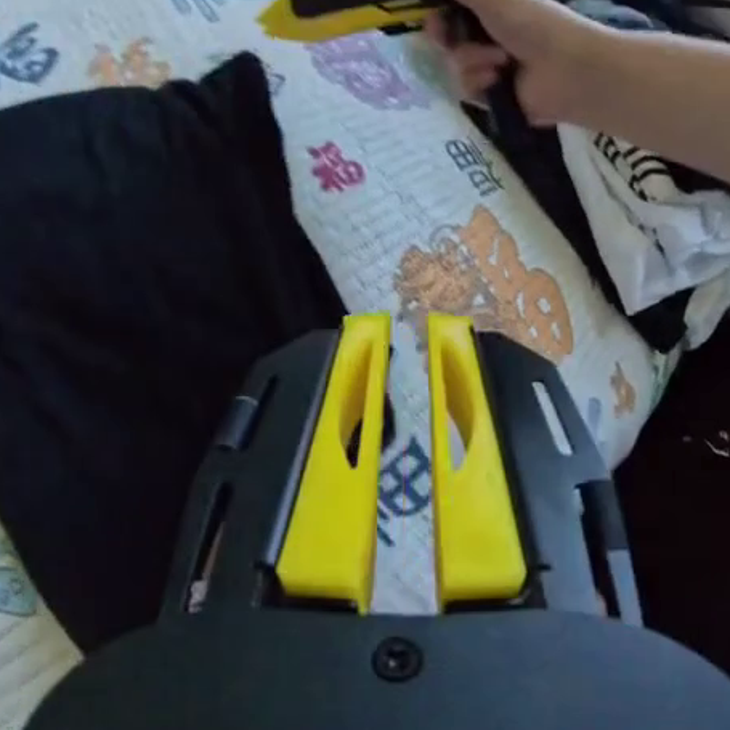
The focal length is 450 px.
Measure how far point <82, 101> and point <496, 215> are from each other.
A. 618 mm
B. 341 mm
Answer: B.
How far back is point <496, 215> relative to point <244, 170>, as seen by the camera?
A. 874 mm
B. 108 mm
C. 436 mm
D. 217 mm
Answer: B.
Hey, which is nearer the camera, point <58, 392> or point <231, 170>?
A. point <231, 170>
B. point <58, 392>
Answer: B.
Check whether point <506, 190> lies at a greater depth than point <182, 445>.
A. Yes
B. No
Answer: A.
From this vantage point, how far off is point <82, 101>?
A. 410 mm
B. 228 mm
C. 127 mm
Answer: B.
